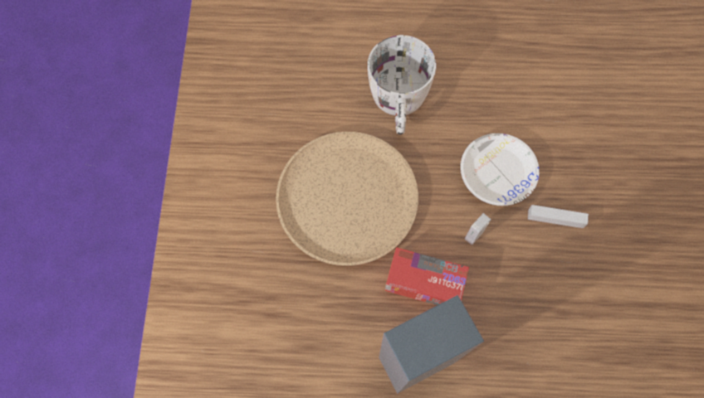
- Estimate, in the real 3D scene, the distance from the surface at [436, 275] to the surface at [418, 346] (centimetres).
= 18.7
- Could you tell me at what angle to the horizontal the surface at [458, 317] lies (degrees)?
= 0
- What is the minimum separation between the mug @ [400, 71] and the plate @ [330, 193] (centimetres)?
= 1.7
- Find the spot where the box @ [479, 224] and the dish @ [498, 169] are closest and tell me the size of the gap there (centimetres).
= 2.8
